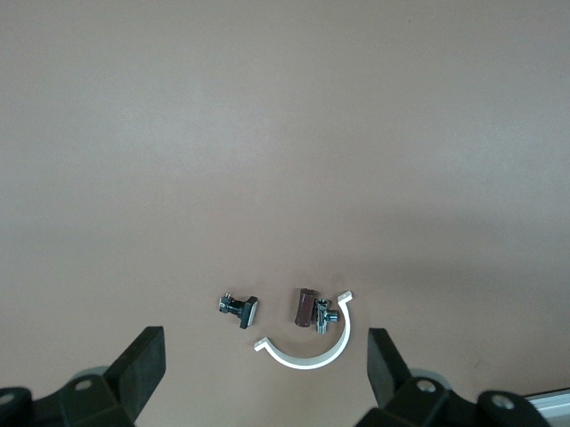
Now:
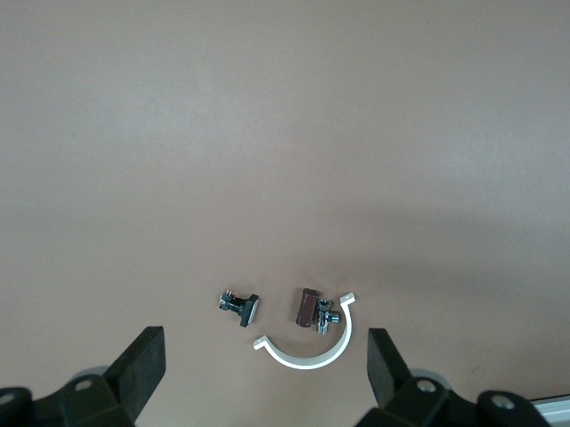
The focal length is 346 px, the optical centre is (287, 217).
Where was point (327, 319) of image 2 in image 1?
[325, 319]
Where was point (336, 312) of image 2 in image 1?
[334, 311]
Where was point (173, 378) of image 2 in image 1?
[175, 381]
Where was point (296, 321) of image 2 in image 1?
[295, 321]
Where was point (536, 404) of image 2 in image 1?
[542, 398]
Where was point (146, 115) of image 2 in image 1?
[141, 125]
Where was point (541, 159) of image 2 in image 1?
[532, 150]
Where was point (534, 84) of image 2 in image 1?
[519, 76]
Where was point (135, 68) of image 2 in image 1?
[129, 81]
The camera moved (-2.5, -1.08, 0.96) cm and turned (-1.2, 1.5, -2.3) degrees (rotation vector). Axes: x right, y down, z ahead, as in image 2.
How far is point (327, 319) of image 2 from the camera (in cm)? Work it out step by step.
Match in image 1: (325, 319)
Lens distortion: small
With the camera's turn undone = (325, 319) rotated by (1.2, -1.5, 2.3) degrees = (312, 312)
Shift in x = 312 - 327 = -15 px
Pixels from centre = 312 - 287 = 25 px
Depth = (focal length · move right - pixels from centre · move ahead) / shift = (346 · (-2.5) - 25 · 0.96) / (-15) = (-865 - 24) / (-15) = -889 / (-15) = 59.3 cm
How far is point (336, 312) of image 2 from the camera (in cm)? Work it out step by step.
Match in image 1: (334, 311)
Lens distortion: small
With the camera's turn undone = (334, 311) rotated by (1.2, -1.5, 2.3) degrees = (321, 305)
Shift in x = 321 - 336 = -15 px
Pixels from centre = 321 - 287 = 34 px
Depth = (focal length · move right - pixels from centre · move ahead) / shift = (346 · (-2.5) - 34 · 0.96) / (-15) = (-865 - 32.64) / (-15) = -897.64 / (-15) = 59.8 cm
